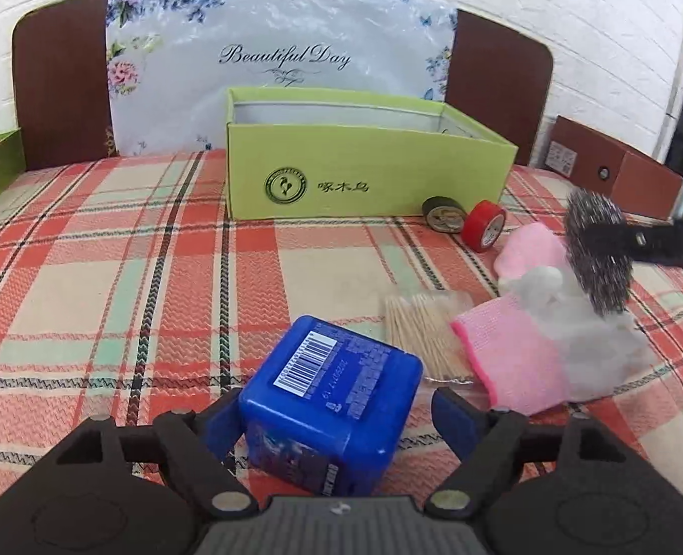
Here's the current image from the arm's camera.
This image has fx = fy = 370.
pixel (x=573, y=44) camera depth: 49.4 cm
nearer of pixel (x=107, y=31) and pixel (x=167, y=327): pixel (x=167, y=327)
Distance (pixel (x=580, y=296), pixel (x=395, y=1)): 45.1 cm
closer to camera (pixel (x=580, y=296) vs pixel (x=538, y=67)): pixel (x=580, y=296)
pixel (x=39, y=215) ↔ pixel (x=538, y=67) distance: 74.4 cm
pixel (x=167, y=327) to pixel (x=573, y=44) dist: 77.1 cm
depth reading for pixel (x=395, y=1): 40.6 cm
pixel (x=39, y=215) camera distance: 29.1 cm
